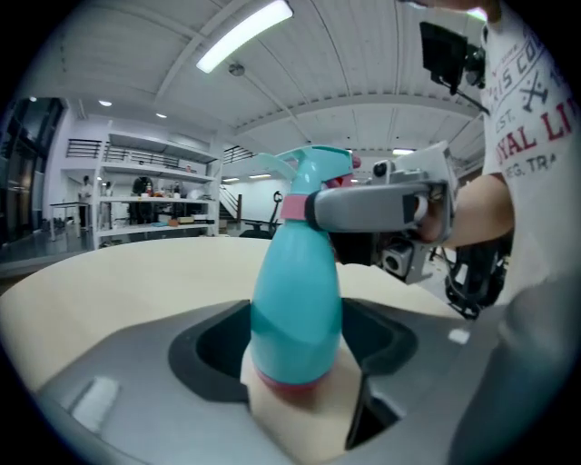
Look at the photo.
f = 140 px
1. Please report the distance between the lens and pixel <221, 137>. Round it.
Its depth is about 2.5m.
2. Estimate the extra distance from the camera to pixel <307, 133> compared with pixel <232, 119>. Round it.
0.5m more distance.
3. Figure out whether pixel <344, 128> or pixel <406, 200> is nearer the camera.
Going with pixel <406, 200>.
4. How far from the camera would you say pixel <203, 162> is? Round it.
Estimated at 2.3m.
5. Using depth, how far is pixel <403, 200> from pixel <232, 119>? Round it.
Roughly 3.6m in a straight line.
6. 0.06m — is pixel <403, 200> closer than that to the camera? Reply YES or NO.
NO
